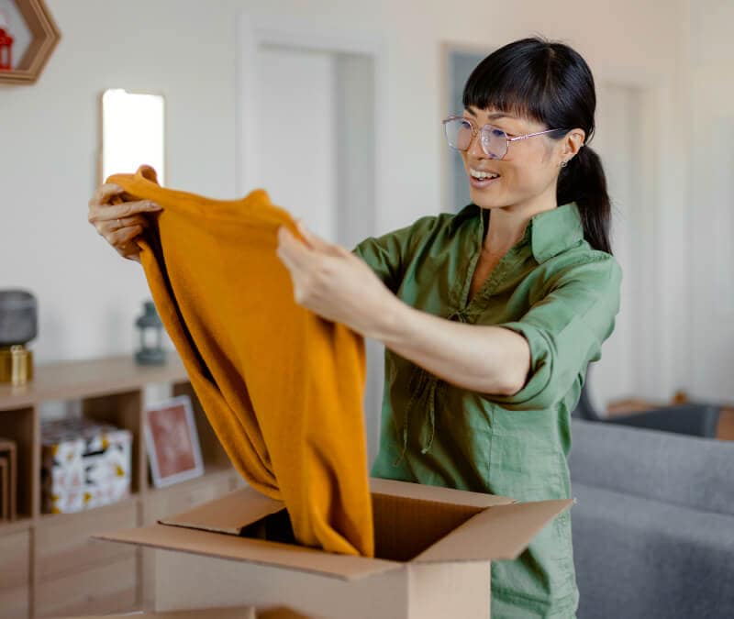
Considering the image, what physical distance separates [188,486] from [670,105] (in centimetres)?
544

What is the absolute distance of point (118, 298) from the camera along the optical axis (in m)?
4.09

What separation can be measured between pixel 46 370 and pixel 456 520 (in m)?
2.69

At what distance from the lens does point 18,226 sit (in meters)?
3.75

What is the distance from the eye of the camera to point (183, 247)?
1.25m

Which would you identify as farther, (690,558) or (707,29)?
(707,29)

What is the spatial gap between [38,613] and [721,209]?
6.03m

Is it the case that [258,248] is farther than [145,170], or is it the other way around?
[145,170]

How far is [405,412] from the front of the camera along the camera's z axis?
1485 millimetres

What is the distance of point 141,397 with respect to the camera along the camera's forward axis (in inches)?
137

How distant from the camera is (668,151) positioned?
756 centimetres

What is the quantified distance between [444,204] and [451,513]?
445cm

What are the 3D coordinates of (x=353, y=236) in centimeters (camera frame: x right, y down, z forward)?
(-7, -40, 523)

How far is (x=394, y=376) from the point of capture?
4.95ft

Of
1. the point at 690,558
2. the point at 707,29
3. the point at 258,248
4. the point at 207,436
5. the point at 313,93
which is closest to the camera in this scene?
the point at 258,248

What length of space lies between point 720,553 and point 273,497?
4.33 ft

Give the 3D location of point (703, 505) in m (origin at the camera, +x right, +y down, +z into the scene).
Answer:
(0.83, 0.49, 2.39)

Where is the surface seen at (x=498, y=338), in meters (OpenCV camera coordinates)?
(0.14, 0.03, 1.06)

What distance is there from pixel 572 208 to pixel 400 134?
12.8ft

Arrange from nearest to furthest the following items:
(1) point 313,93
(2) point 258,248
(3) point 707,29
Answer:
(2) point 258,248 → (1) point 313,93 → (3) point 707,29

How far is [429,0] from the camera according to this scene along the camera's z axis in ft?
17.9

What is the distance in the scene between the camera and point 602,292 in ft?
4.24
